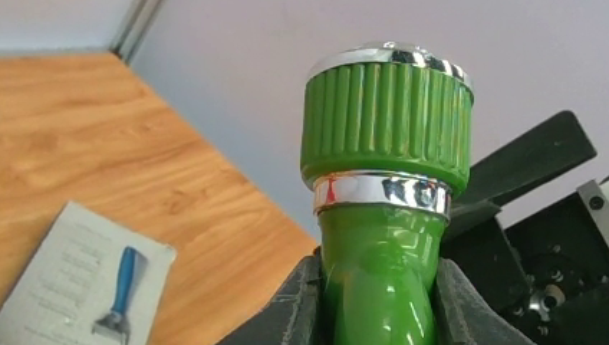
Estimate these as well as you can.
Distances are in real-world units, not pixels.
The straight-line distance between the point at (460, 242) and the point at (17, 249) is 46.3 cm.
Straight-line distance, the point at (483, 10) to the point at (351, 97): 73.0 cm.
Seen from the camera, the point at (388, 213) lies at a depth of 11.7 cm.
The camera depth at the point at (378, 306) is 11.3 cm.
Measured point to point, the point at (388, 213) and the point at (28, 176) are 62.7 cm apart.
